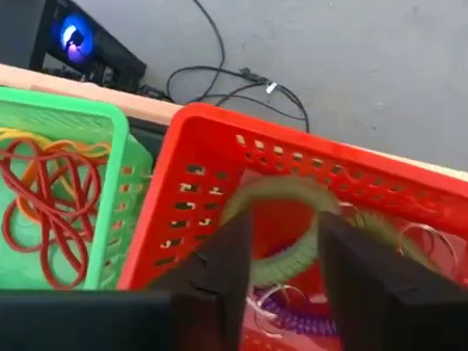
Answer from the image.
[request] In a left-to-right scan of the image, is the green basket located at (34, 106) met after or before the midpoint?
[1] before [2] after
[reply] 1
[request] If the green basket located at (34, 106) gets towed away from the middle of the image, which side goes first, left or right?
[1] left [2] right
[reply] 1
